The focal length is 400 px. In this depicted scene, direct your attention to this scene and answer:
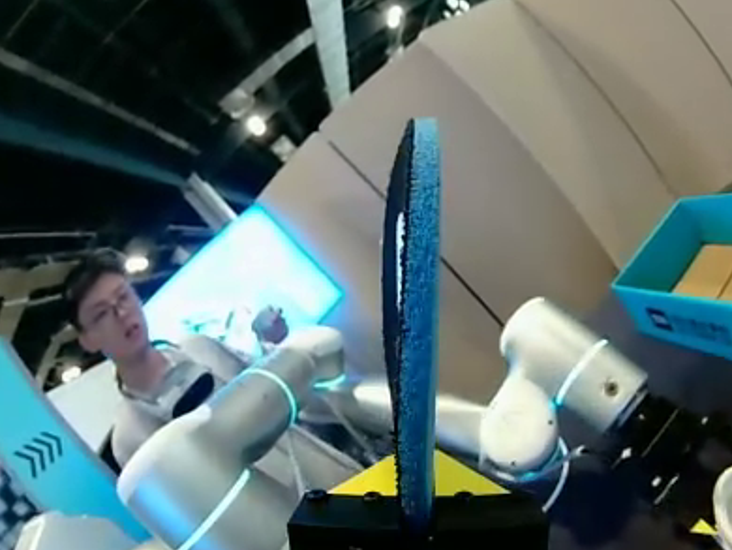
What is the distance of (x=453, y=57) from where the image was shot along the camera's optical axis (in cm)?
167.2

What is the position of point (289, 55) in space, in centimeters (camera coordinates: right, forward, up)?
(-118.2, 502.7, 316.4)

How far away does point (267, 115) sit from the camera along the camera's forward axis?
5.867 m

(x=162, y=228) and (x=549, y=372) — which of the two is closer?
(x=549, y=372)

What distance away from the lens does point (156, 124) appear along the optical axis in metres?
4.674

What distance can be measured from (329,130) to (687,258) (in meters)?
1.658

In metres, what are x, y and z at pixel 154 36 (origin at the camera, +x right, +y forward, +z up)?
(-2.434, 3.359, 2.661)

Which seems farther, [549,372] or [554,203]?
[554,203]

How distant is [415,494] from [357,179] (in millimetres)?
1920

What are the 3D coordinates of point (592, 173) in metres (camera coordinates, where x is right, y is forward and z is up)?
(1.152, 1.770, 0.555)

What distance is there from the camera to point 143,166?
486.1 centimetres

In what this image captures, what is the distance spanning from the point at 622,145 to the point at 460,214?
109.7cm

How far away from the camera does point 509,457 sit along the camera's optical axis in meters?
0.375

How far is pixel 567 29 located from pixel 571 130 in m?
0.687

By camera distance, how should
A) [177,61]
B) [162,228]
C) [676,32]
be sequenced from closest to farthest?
[676,32]
[177,61]
[162,228]

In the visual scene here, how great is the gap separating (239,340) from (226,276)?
0.301 m

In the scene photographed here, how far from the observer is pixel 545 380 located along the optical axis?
1.365 ft

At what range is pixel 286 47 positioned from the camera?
4914 millimetres

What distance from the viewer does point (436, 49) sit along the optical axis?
165.6 cm

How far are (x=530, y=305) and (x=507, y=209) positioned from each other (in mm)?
1463

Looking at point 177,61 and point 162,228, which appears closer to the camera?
point 177,61

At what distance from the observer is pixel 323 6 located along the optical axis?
4336 millimetres

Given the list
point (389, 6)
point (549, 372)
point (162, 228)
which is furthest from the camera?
point (162, 228)
